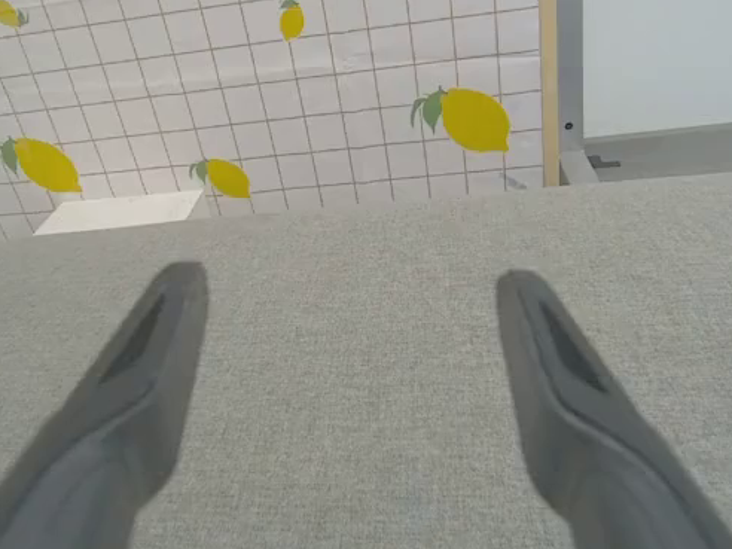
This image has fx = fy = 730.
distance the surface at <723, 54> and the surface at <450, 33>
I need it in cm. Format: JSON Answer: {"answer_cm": 41.4}
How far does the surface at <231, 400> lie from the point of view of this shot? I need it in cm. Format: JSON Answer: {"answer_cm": 29.5}
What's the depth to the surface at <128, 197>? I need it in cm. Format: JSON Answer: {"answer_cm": 99.6}
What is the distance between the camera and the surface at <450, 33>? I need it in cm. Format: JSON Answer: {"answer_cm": 83.1}
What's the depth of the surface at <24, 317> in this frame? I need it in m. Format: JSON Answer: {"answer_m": 0.371}
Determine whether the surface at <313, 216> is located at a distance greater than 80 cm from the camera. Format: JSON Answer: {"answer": false}
